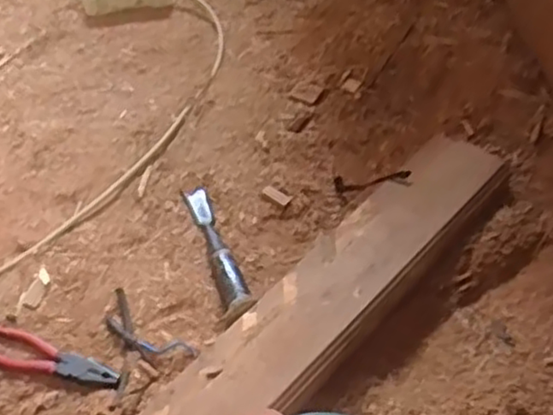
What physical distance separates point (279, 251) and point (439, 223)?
0.213m

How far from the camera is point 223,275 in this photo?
0.841 m

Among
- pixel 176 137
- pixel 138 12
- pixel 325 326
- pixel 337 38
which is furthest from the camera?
pixel 138 12

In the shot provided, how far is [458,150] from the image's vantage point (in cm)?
91.2

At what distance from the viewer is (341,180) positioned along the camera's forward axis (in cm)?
96.7

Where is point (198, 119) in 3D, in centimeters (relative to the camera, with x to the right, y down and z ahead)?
(-12.1, -13.7, 108.1)

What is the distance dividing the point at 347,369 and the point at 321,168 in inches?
12.78

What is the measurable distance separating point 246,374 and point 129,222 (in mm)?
312

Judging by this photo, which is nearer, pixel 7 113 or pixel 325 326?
pixel 325 326

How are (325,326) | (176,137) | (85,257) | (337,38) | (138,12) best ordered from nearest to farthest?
(325,326), (85,257), (176,137), (337,38), (138,12)

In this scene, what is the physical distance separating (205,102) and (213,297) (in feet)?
1.234

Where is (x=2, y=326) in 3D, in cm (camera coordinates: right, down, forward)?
(-33.5, 14.6, 84.2)

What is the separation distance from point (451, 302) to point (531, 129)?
0.278 meters

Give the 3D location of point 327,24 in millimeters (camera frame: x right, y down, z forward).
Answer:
(91, -325, 1234)

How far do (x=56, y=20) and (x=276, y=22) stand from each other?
0.409m

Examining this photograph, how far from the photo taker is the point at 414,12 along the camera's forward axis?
3.901 ft

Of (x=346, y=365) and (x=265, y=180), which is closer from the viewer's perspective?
(x=346, y=365)

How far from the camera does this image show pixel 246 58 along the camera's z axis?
3.882 feet

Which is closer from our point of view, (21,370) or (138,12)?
(21,370)

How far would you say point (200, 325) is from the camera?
83.8cm

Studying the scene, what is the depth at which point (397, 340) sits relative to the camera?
0.821 metres

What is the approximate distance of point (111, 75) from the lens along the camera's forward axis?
3.864 ft

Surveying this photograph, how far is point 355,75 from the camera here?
110.7 centimetres
